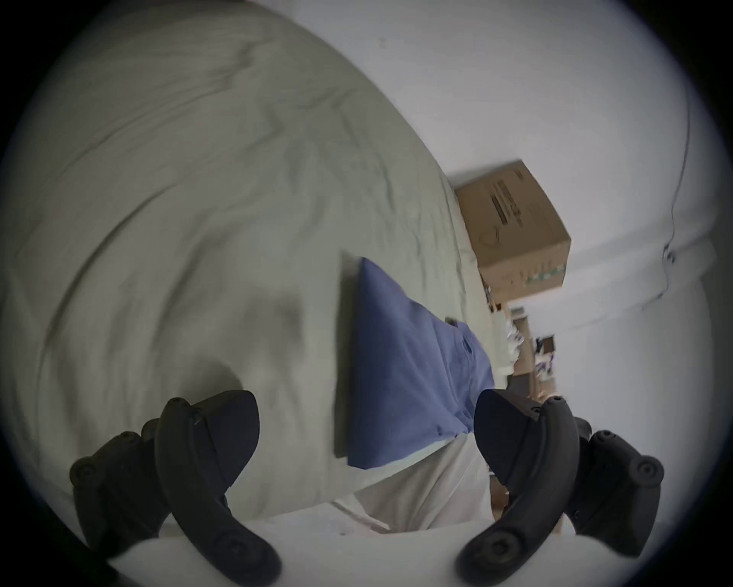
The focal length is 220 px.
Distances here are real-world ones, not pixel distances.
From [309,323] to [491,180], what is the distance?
136.8 cm

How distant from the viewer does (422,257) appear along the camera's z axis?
13.62 inches

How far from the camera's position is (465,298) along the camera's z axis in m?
0.520

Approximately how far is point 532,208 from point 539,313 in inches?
86.99

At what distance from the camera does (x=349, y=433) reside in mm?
150

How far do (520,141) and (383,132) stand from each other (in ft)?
3.334

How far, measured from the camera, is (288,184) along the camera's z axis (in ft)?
0.523

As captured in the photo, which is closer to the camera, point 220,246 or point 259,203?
point 220,246

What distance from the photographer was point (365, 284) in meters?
0.183

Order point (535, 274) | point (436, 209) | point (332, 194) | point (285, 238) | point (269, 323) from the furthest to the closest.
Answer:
point (535, 274) > point (436, 209) > point (332, 194) > point (285, 238) > point (269, 323)

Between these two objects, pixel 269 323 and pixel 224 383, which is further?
pixel 269 323

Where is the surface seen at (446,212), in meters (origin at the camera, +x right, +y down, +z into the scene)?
(0.260, -0.267, 0.647)

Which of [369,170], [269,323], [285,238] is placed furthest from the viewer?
[369,170]

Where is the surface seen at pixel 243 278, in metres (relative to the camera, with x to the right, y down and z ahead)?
(-0.074, -0.010, 0.117)

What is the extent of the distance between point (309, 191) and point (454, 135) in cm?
111.3

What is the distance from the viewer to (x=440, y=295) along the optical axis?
366 millimetres

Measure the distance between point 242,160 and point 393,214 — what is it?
0.222 m

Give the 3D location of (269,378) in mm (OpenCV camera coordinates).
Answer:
(-58, 50, 115)

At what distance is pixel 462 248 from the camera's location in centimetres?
67.2

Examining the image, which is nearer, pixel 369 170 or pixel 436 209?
pixel 369 170

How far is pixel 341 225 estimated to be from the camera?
201mm

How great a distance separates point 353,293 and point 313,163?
138 mm

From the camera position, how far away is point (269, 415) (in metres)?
0.107
